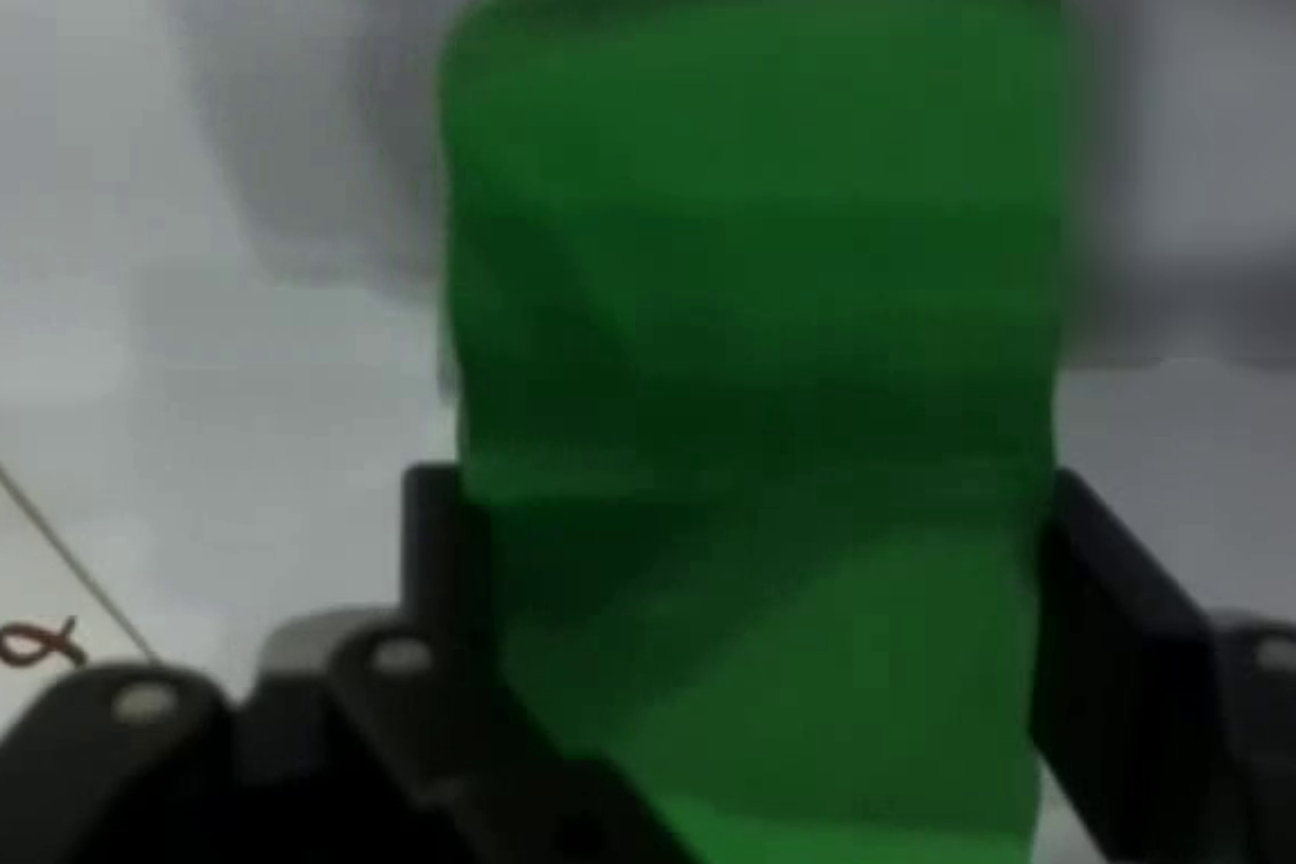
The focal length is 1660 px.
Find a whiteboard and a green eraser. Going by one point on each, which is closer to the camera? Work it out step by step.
Whiteboard: pixel (283, 448), depth ≈ 21.8 cm
Green eraser: pixel (758, 247), depth ≈ 14.0 cm
Depths: 14.0 < 21.8
Closer: green eraser
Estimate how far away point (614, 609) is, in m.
0.149
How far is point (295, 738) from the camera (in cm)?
12.2
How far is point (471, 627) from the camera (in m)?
0.131
